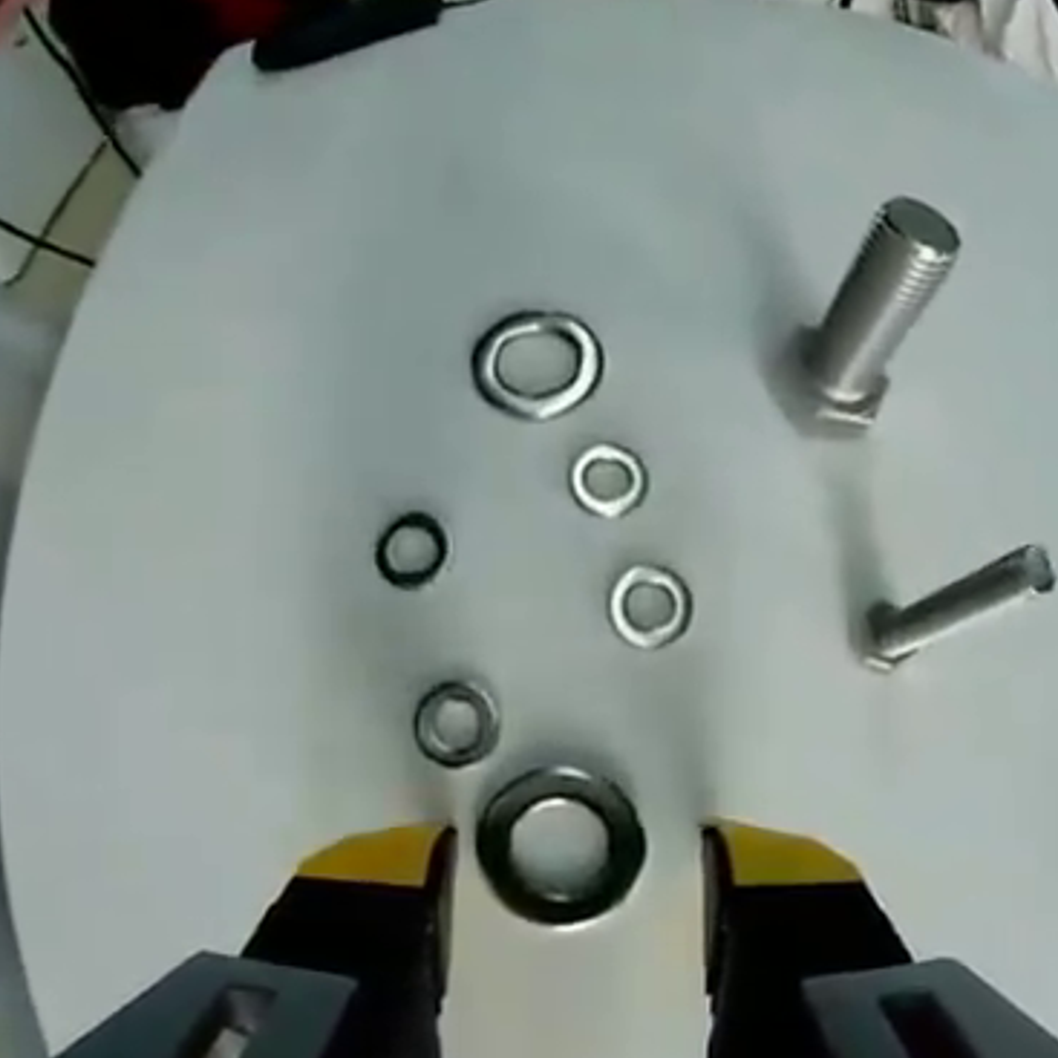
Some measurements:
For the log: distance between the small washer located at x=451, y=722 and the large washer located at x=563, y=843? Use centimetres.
3.7
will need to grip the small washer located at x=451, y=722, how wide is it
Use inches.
0.8
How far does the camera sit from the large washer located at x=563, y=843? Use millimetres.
126
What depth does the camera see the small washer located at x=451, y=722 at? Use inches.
5.3
